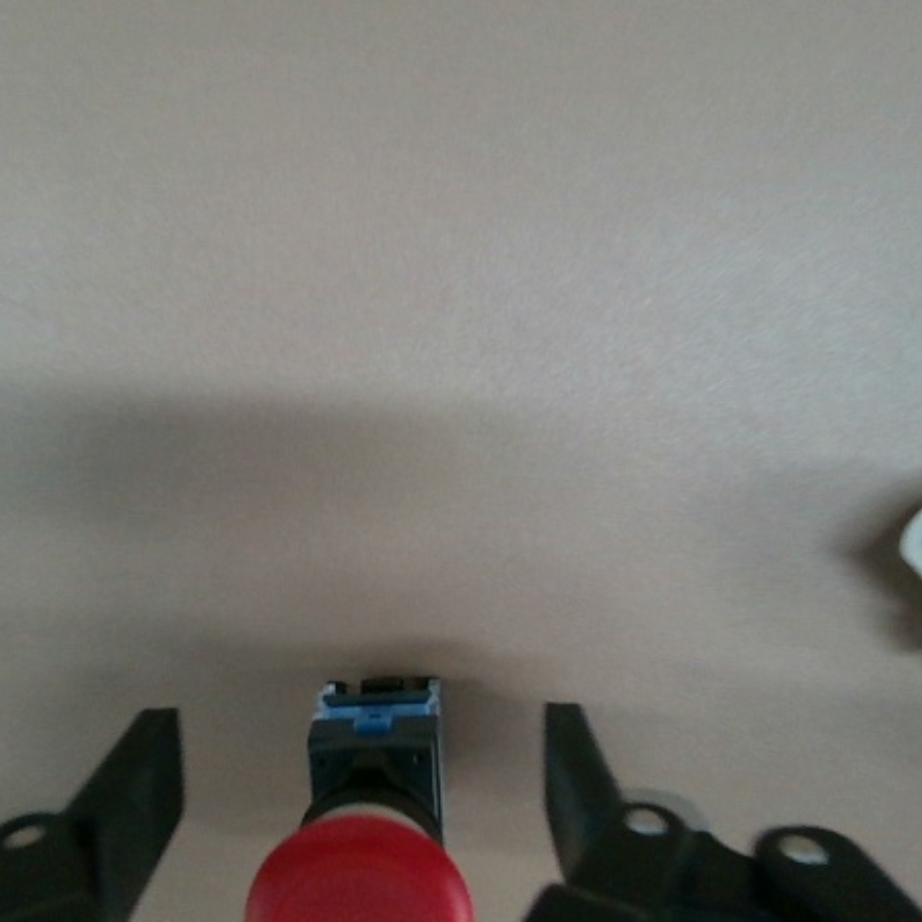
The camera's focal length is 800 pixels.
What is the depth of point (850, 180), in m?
0.20
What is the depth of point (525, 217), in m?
0.20
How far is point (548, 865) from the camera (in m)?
0.21
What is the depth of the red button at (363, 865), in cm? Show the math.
Physical span ~ 3.3 cm
Endpoints: (262, 865), (455, 865)
Apparent span = 455 - 262 = 193 px
Depth = focal length * physical span / apparent span = 800 * 3.3 / 193 = 13.7 cm
